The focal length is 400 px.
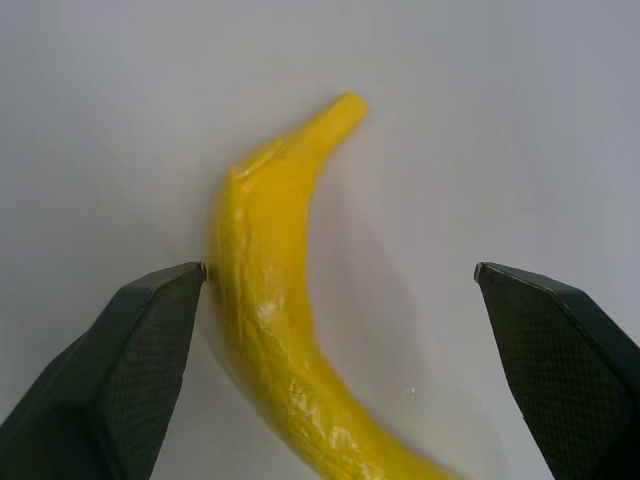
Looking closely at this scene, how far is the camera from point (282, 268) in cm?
8.5

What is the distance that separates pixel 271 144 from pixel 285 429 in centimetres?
6.7

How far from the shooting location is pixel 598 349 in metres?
0.060

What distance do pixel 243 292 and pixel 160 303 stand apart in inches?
0.69

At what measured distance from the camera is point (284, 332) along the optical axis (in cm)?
8.4

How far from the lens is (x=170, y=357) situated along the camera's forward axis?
0.247 ft

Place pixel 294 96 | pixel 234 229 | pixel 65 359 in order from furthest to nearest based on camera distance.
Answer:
pixel 294 96
pixel 234 229
pixel 65 359

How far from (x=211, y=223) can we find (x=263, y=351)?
31 millimetres

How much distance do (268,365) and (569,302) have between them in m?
0.059

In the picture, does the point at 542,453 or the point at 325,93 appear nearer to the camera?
the point at 542,453

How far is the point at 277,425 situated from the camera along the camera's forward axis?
0.088 meters

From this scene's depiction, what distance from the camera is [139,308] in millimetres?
66

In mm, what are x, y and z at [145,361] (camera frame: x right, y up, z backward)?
(-28, -20, -65)

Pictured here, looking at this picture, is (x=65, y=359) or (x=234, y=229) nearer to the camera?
(x=65, y=359)

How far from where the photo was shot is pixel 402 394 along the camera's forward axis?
4.94 inches

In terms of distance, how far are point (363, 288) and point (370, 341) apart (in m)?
0.017

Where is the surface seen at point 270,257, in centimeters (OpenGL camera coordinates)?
(-0.9, -0.4, -8.4)

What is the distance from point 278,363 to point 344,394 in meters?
0.019

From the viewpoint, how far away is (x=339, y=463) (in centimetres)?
8.8

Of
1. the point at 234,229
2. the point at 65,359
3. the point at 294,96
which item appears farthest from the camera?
the point at 294,96

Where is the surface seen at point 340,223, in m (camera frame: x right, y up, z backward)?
(0.009, 0.005, -0.126)

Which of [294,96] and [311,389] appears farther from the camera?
[294,96]

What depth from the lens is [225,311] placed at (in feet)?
0.285
